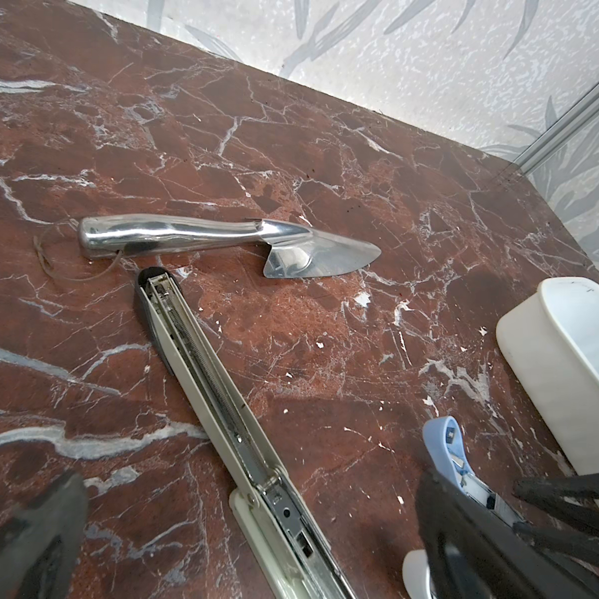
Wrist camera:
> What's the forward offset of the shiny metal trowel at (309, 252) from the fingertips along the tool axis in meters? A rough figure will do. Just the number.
0.23
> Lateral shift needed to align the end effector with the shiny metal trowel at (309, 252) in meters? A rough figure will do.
right: 0.06
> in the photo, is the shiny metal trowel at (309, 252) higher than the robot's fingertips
yes
